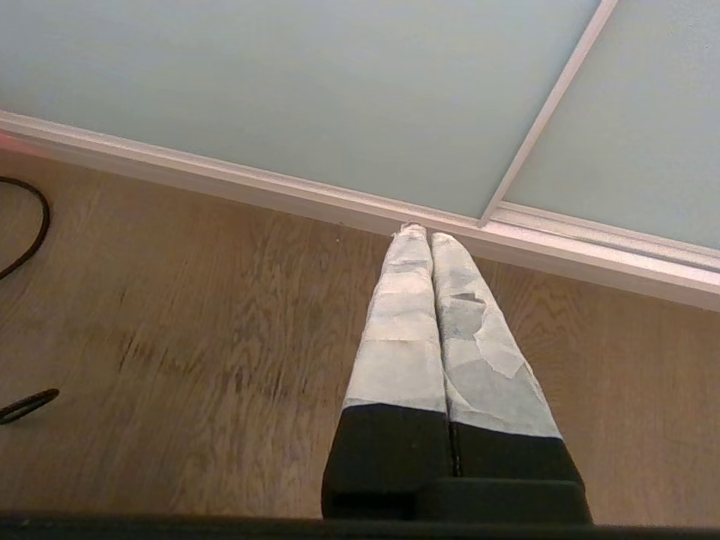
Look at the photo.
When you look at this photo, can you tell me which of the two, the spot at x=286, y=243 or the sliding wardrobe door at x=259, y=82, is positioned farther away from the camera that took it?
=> That's the spot at x=286, y=243.
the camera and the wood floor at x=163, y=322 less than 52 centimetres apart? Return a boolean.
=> false
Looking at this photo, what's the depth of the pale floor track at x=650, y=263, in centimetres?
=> I'd say 72.2 centimetres.
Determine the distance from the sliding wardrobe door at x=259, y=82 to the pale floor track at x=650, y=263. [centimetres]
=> approx 62.1 centimetres
